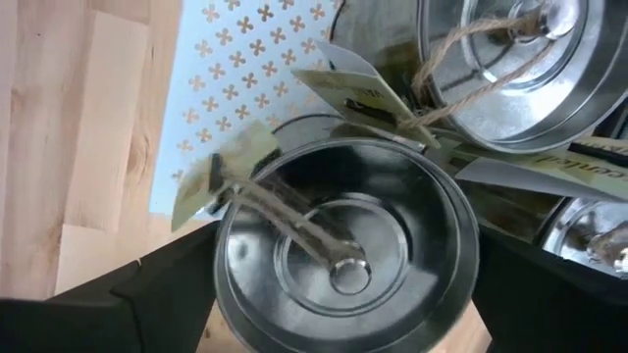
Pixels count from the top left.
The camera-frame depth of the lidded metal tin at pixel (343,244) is 0.09 m.
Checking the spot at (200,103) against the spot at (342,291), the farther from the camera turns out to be the spot at (200,103).
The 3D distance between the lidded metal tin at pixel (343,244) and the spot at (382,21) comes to 0.07 m.
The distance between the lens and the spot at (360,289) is 0.09 m.
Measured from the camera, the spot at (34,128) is 0.27 m away.
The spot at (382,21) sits 0.10 m from the camera.
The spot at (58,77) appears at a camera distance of 0.26 m.
